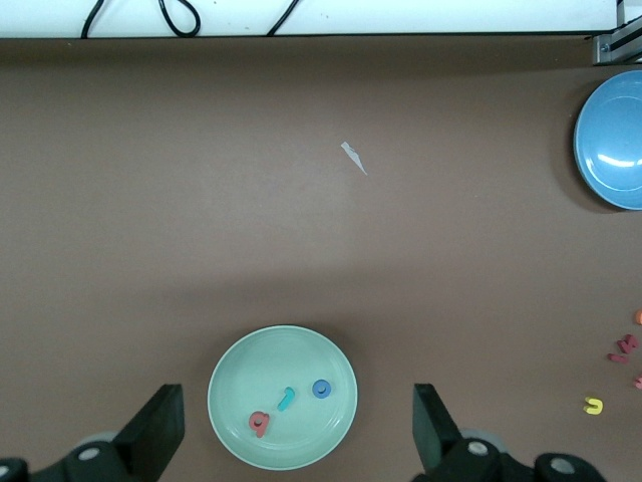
In the photo, the green plate seen at 252,363 is found to the left of the gripper.
The gripper's remaining advance to be level with the green plate seen at 252,363 is 0.352 m.
